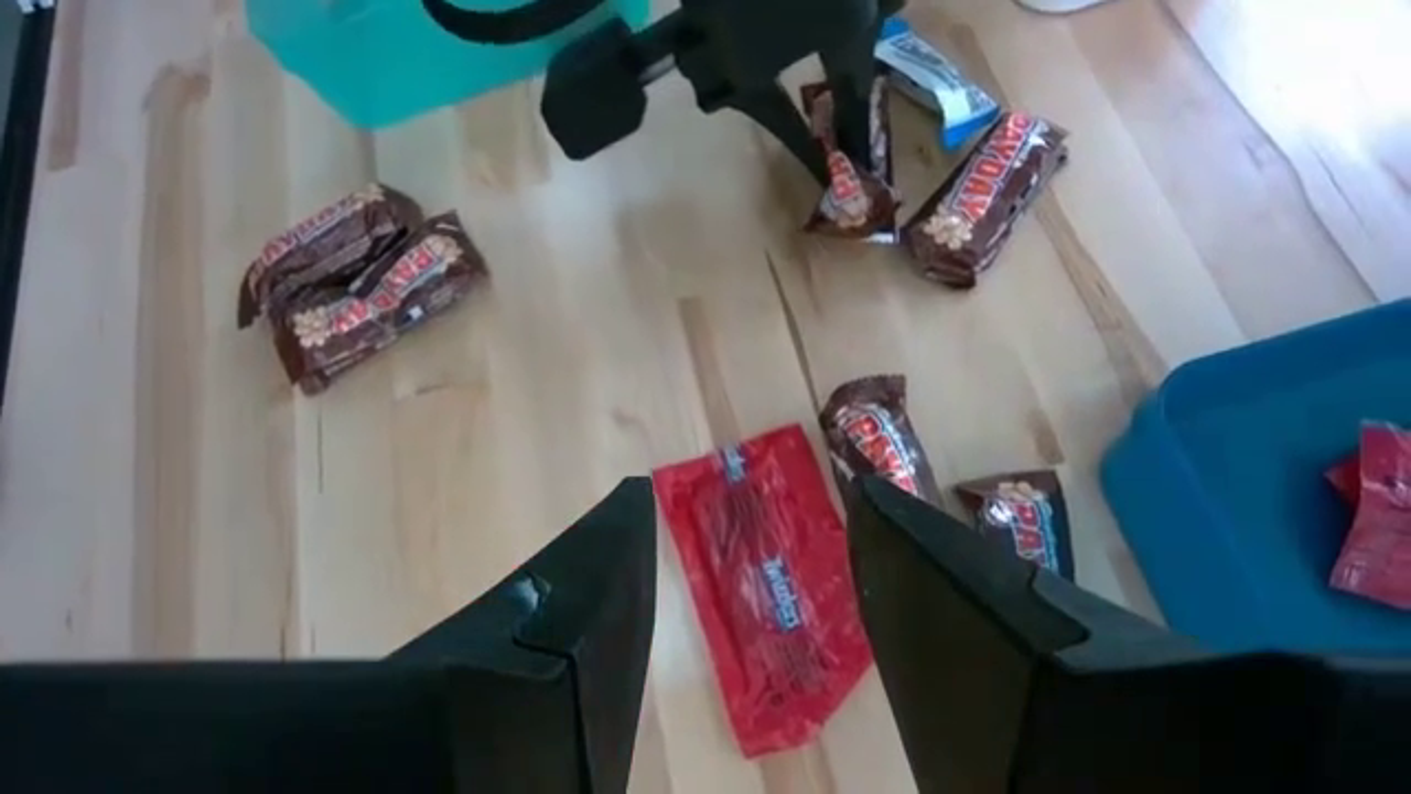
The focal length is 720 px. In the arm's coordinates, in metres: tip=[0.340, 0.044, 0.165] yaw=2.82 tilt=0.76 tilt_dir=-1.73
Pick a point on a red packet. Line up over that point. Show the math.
Red packet: pixel (759, 576)
Going straight down, the gripper lands at: (802, 616)
Gap right in the image ≈ -0.015 m
Gap up in the image ≈ 0.014 m
Image right, in the arm's axes = (cos(yaw), sin(yaw)) = (cos(2.82), sin(2.82)) = (-0.949, 0.316)
Image up, in the arm's axes = (-sin(yaw), cos(yaw)) = (-0.316, -0.949)
Move = gap right · image right + gap up · image up = -0.015 · (-0.949, 0.316) + 0.014 · (-0.316, -0.949) = (0.010, -0.018) m
New position = tip + move = (0.340, 0.044) + (0.010, -0.018) = (0.350, 0.026) m
Distance to move = √(0.010² + (-0.018)²) = 0.021 m
Lined up already (within 0.02 m)? 0.021 ≥ 0.02, so no
